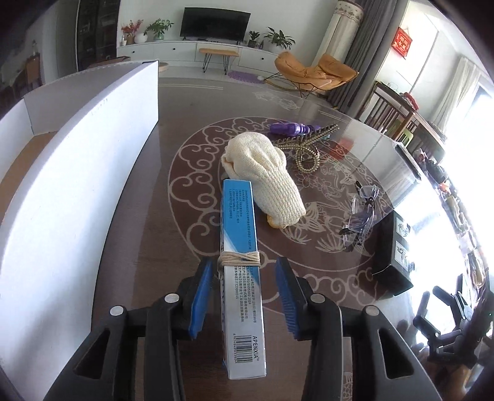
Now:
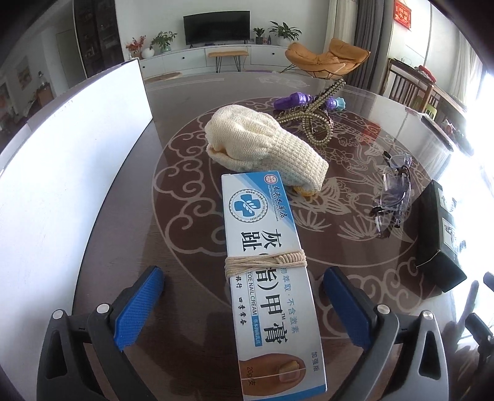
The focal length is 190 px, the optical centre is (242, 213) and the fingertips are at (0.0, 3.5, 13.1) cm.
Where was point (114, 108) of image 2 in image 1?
[133, 110]
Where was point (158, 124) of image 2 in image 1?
[164, 128]
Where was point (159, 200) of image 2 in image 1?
[177, 208]
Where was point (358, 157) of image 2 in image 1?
[334, 185]
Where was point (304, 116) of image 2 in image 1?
[299, 148]
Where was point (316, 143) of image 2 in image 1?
[304, 171]
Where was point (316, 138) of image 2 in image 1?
[304, 166]
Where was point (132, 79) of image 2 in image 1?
[151, 81]
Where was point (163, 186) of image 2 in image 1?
[178, 194]
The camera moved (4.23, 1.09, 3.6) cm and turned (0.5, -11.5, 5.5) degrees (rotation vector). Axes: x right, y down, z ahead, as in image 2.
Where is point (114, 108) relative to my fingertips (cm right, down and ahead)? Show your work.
Match in image 1: (133, 110)
Lens distortion: too large to triangulate
Estimated depth ≈ 14.5 cm
Right of the camera ≈ -13.6 cm
Down from the camera ≈ -11.2 cm
From the fingertips = (right, down, depth) − fingertips = (-13.6, -11.2, 14.5) − (0.0, 3.5, 13.1) = (-13.6, -14.7, 1.4) cm
If I closed now, would that point be between the fingertips? no
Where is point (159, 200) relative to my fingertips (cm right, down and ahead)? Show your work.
Match in image 1: (177, 208)
Lens distortion: small
Without the rotation = (177, 208) rotated by (-0.5, 11.5, -5.5) degrees = (217, 214)
Parallax in x = 217 − 159 = 58 px
Pixels from centre = 217 − 242 = -25 px
Depth = (focal length × move right − pixels from centre × move ahead) / parallax = (190 × 4.23 − (-25) × 3.6) / 58 = (803.7 − (-90)) / 58 = 893.7 / 58 = 15.4 cm
Right of the camera ≈ -7.2 cm
Down from the camera ≈ -1.1 cm
From the fingertips = (right, down, depth) − fingertips = (-7.2, -1.1, 15.4) − (0.0, 3.5, 13.1) = (-7.2, -4.6, 2.3) cm
If I closed now, would that point be between the fingertips? no
